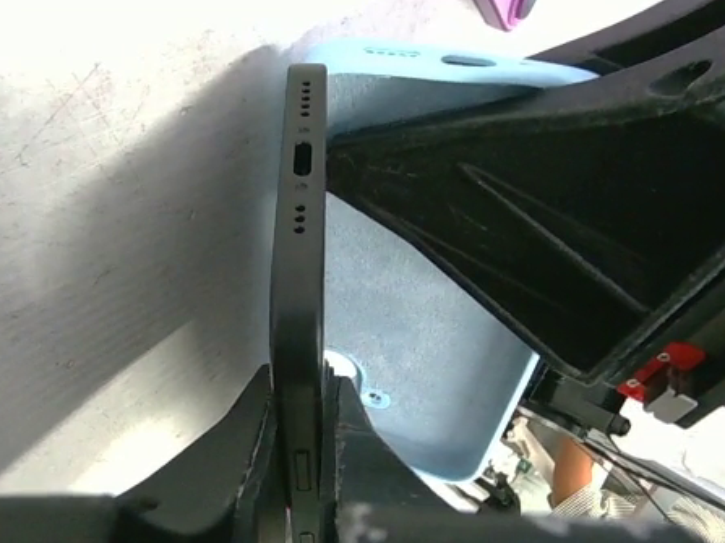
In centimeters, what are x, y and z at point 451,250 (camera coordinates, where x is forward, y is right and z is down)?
(14.3, 2.0, -0.4)

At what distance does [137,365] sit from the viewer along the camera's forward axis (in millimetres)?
144

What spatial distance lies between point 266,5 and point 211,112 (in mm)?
23

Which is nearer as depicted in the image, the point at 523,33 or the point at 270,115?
the point at 270,115

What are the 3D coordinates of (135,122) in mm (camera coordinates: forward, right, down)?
(108, -39, -25)

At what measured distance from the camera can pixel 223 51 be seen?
0.394 feet

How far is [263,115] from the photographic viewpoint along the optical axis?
142 mm

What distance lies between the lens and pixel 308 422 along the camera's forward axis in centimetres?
10.7

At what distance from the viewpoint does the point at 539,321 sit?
0.141 metres

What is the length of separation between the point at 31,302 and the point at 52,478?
51 millimetres

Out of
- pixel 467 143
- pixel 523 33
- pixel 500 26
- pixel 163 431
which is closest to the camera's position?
pixel 467 143

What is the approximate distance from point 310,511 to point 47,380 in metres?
0.057

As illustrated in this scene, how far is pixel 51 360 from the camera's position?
0.381 feet

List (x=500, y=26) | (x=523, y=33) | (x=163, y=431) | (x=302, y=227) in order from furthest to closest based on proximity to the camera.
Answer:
(x=523, y=33)
(x=500, y=26)
(x=163, y=431)
(x=302, y=227)

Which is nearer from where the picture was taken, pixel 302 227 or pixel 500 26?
pixel 302 227

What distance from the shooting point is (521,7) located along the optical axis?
233mm

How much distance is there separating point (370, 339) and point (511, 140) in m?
0.089

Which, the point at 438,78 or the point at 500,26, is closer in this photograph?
the point at 438,78

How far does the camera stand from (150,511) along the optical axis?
0.220 ft

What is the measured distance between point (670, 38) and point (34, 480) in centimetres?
15.8

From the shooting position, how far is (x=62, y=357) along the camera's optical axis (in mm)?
119

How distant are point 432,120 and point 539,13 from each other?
0.195m

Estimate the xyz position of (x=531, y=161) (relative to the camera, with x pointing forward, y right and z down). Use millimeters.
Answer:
(125, 32, -21)
